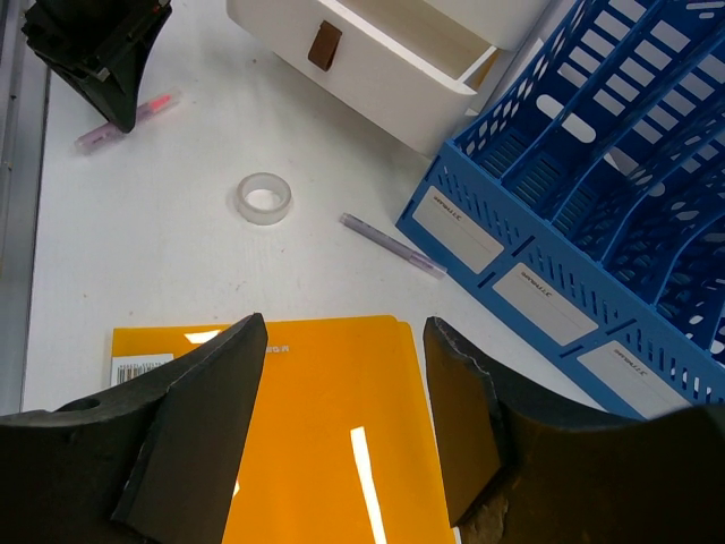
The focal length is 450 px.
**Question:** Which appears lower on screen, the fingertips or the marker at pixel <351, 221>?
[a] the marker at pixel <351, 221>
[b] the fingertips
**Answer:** [b]

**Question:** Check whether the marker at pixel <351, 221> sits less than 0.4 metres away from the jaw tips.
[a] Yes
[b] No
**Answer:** [a]

